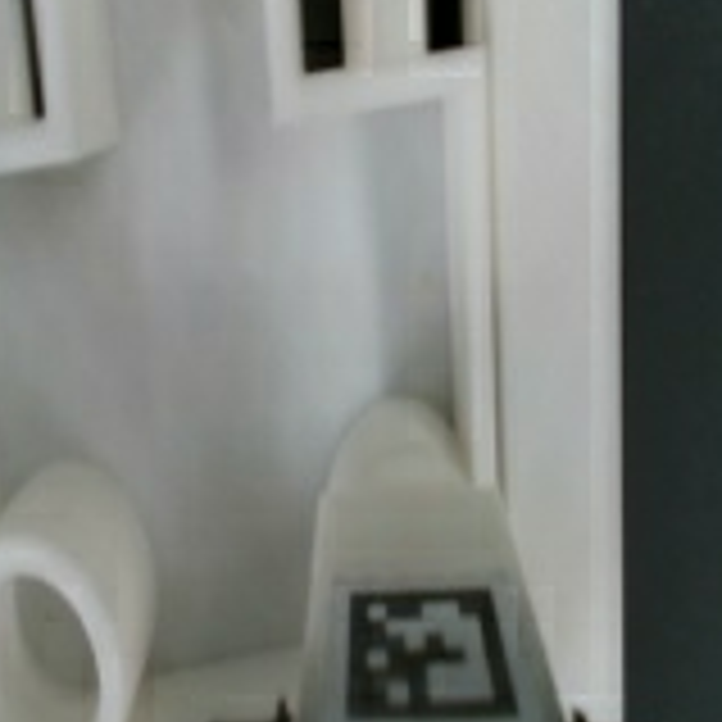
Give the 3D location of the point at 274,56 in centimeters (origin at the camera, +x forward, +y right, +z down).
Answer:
(12.2, -1.4, -2.9)

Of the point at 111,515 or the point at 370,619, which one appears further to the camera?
the point at 111,515

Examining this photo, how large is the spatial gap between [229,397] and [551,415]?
69mm

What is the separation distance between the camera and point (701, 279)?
0.512 ft

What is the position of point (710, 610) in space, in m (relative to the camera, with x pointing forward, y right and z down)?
(0.166, 0.082, 0.033)

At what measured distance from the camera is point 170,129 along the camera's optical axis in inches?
5.88

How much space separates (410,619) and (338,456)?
0.074 m

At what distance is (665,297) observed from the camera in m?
0.156

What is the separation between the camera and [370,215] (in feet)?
0.500

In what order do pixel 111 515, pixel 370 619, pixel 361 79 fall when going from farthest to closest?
1. pixel 111 515
2. pixel 361 79
3. pixel 370 619

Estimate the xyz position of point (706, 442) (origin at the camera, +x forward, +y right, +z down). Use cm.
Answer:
(16.1, 7.8, 1.0)

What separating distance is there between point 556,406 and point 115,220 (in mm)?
92

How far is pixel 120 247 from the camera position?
152 millimetres

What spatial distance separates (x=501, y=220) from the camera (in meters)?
0.125

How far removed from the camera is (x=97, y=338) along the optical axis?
155 mm

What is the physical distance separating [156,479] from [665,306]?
0.114 metres

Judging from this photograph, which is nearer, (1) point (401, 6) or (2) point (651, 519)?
(1) point (401, 6)

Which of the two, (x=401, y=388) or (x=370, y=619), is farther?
(x=401, y=388)

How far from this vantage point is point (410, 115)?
0.150 m

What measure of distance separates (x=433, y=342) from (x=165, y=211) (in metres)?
0.059

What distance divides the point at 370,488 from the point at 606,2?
0.204ft

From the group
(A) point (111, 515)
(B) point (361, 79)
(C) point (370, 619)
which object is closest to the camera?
(C) point (370, 619)

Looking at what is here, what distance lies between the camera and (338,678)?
0.251 ft
